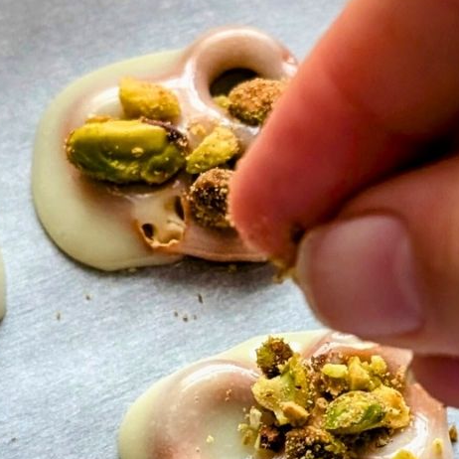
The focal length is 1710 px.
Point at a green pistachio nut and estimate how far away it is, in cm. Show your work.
Position in the image: (125, 151)
Edge pixels: (66, 146), (184, 157)
Apparent span = √((184 - 66)² + (157 - 146)²) = 119 px
Actual span ≈ 1.7 cm
Distance = focal length · actual span / apparent span = 1710 · 1.7 / 119 = 24.4 cm
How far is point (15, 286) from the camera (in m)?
0.246
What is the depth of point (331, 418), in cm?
22.7
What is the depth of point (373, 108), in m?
0.173
